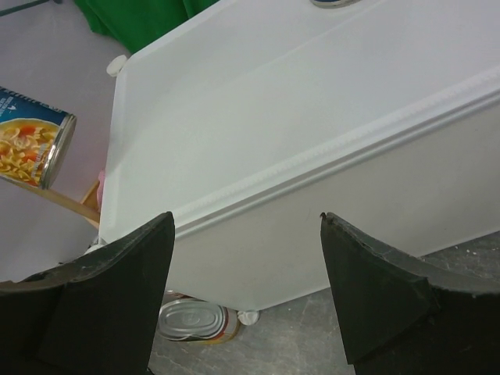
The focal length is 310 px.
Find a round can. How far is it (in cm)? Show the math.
Pixel: (37, 130)
Endpoints: (9, 179), (40, 102)
Size in pixels = sqrt((40 - 9)^2 + (179 - 102)^2) = 83 px
Actual size: about 7.8 cm
Depth = focal length * actual size / size in pixels = 310 * 7.8 / 83 = 29.1 cm
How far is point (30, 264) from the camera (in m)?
0.74
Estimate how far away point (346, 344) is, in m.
0.11
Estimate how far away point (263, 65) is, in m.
0.29
